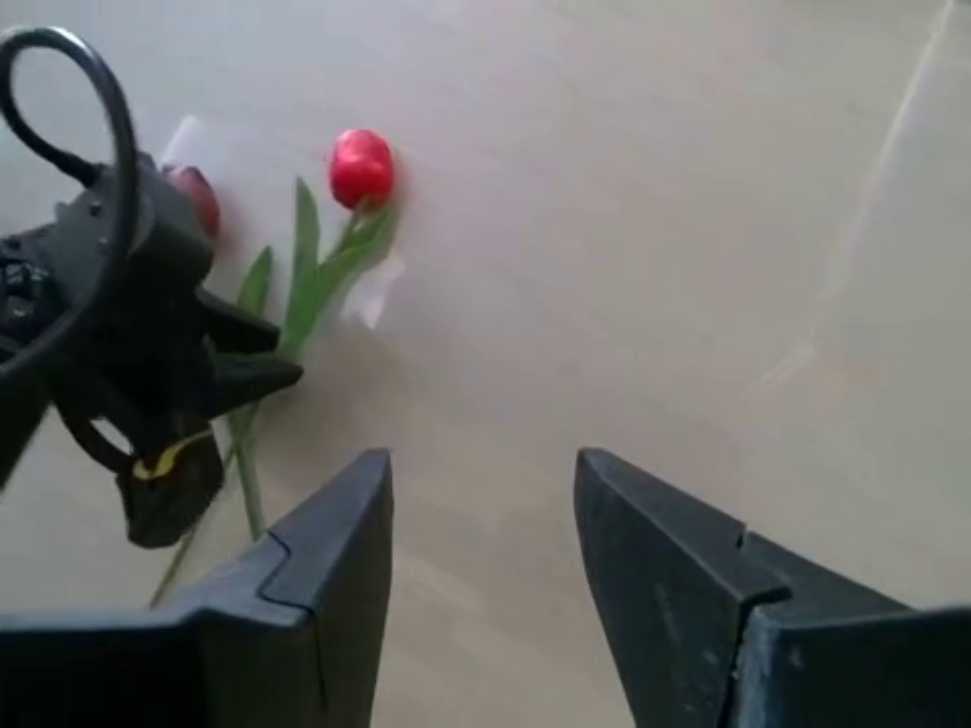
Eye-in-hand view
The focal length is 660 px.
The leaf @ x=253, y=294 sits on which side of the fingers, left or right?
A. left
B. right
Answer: A
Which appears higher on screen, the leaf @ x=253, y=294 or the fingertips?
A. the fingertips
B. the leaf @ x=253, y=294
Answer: B
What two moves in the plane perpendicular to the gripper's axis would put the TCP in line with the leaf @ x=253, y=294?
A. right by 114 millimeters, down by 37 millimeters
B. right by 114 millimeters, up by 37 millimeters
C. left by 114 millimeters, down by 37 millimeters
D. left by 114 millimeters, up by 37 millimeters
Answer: C
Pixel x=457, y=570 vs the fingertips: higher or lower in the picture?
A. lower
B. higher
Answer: A
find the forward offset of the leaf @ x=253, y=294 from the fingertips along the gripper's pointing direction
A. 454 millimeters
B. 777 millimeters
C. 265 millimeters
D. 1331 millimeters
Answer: C
